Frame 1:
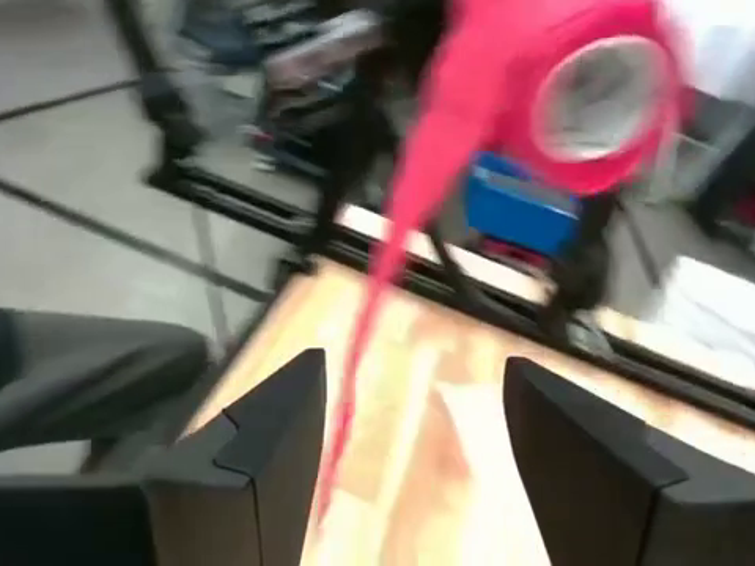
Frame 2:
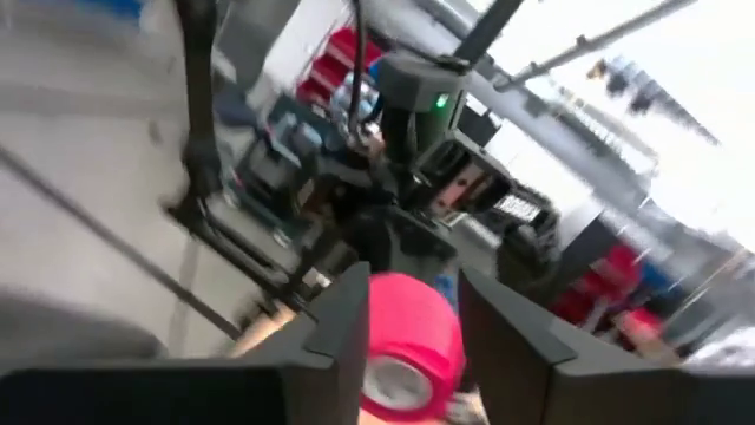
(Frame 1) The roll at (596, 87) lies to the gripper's right.
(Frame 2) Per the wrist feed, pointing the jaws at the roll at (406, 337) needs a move down.
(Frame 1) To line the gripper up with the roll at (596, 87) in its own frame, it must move 5.8 cm up.
